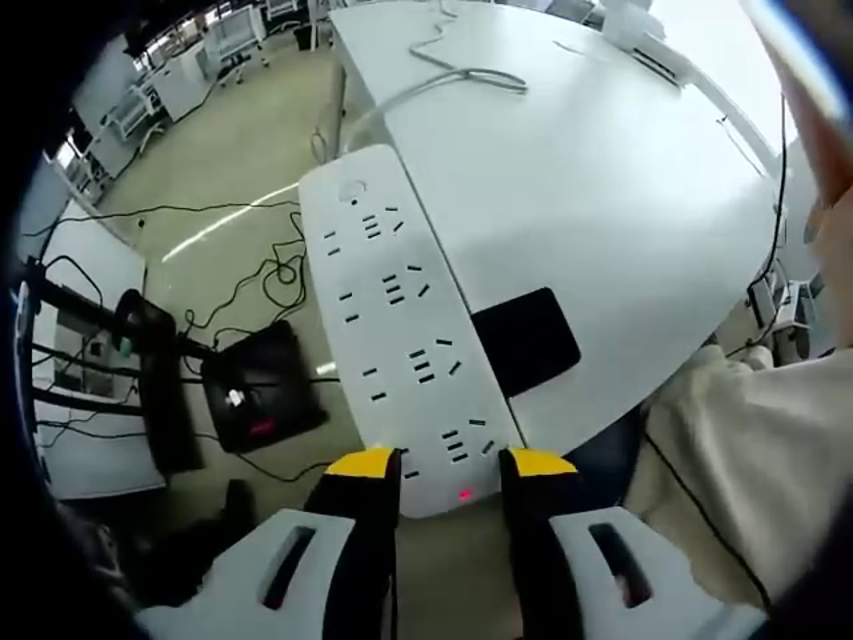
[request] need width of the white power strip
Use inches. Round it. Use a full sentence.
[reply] From the image, the width of the white power strip is estimated at 3 in.
